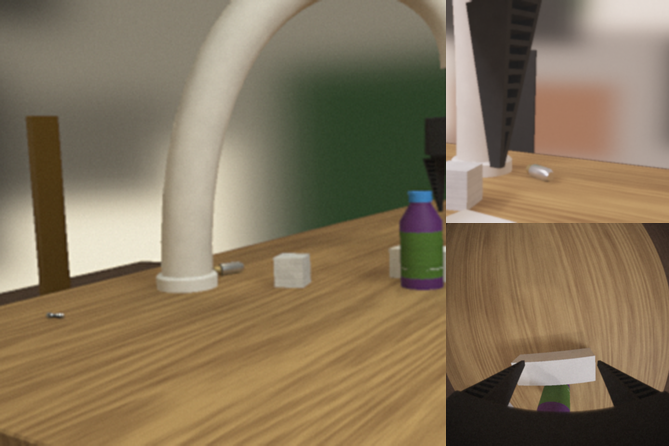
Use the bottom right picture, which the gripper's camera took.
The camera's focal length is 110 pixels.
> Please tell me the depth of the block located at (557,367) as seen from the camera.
17.1 cm
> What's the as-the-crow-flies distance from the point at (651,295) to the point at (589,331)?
17.2 cm
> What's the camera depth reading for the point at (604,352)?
20.4 cm
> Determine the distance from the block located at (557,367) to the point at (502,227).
36.4 cm
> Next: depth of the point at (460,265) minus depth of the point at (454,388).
-9.1 cm
